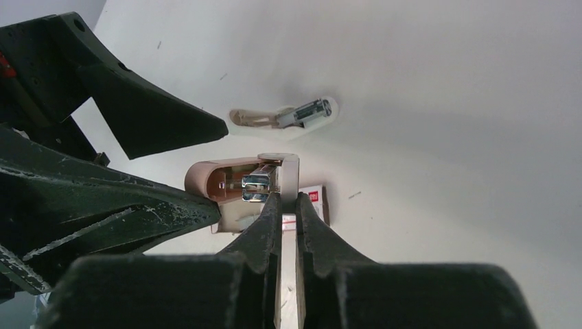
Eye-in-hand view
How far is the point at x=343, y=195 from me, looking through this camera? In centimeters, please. 27.4cm
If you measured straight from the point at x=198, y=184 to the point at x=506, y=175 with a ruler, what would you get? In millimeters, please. 219mm
